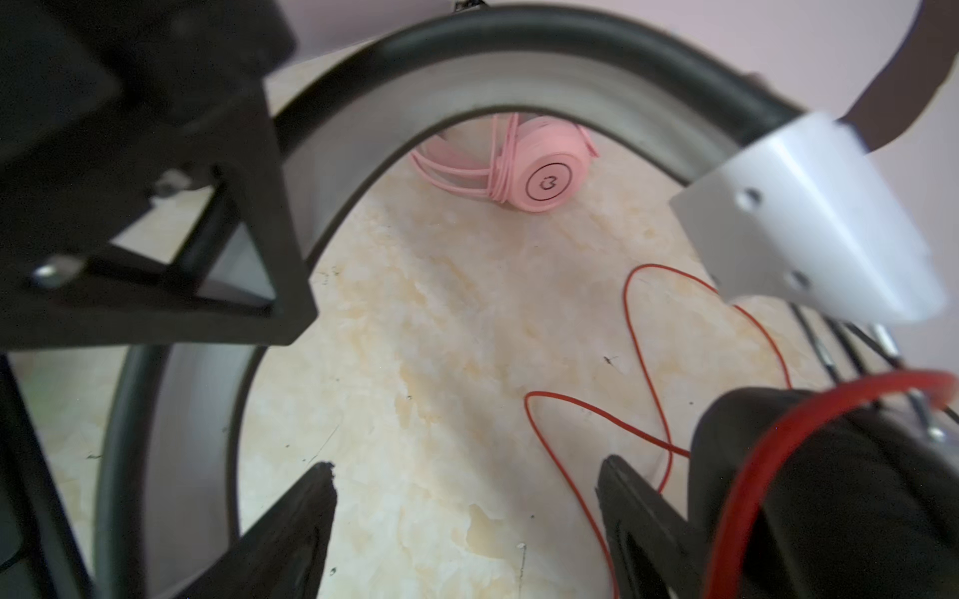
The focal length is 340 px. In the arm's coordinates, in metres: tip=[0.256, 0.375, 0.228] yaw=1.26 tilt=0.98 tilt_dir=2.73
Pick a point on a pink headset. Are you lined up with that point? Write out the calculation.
Pink headset: at (534, 173)
Going straight down, the gripper lands at: (423, 481)
Offset right in the image ≈ 0.100 m
Offset up in the image ≈ 0.268 m
Image right, in the arm's axes = (cos(yaw), sin(yaw)) = (cos(1.26), sin(1.26)) = (0.306, 0.952)
Image up, in the arm's axes = (-sin(yaw), cos(yaw)) = (-0.952, 0.306)
Move = offset right × image right + offset up × image up = 0.100 × (0.306, 0.952) + 0.268 × (-0.952, 0.306) = (-0.225, 0.177) m
New position = tip + move = (0.256, 0.375) + (-0.225, 0.177) = (0.031, 0.552) m
Distance to move = √((-0.225)² + 0.177²) = 0.286 m
Lined up (within 0.02 m)? 0.286 ≥ 0.02, so no
